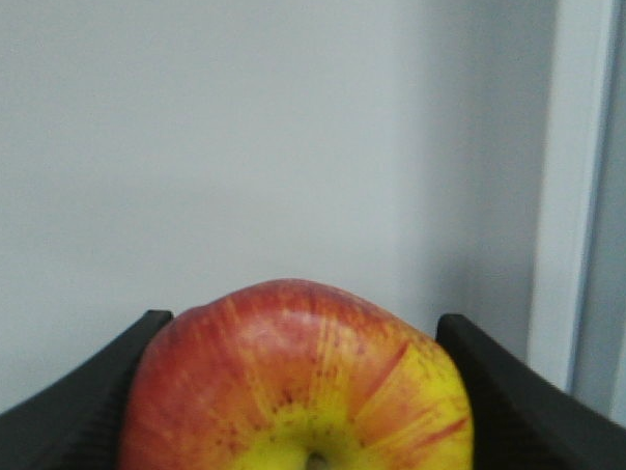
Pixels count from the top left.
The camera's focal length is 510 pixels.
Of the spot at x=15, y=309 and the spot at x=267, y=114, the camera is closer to the spot at x=267, y=114.
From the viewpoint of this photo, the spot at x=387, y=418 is 3.0 inches away.
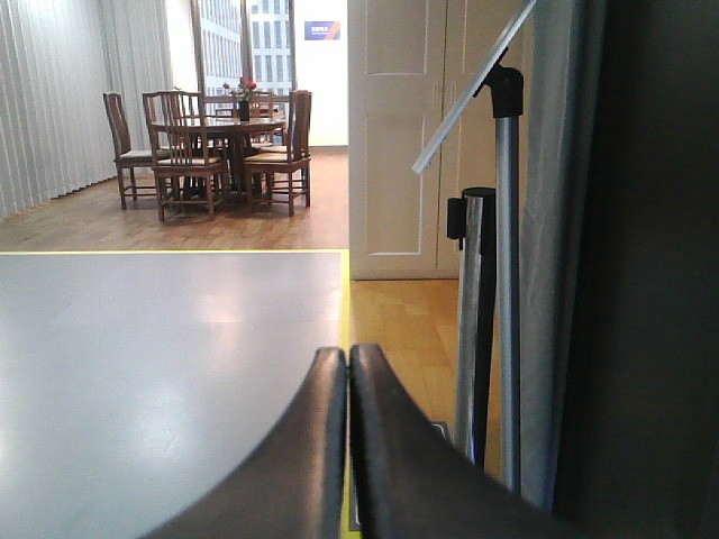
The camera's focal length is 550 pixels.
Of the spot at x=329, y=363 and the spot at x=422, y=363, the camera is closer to the spot at x=329, y=363.
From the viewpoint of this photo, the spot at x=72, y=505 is 64.7 inches away.
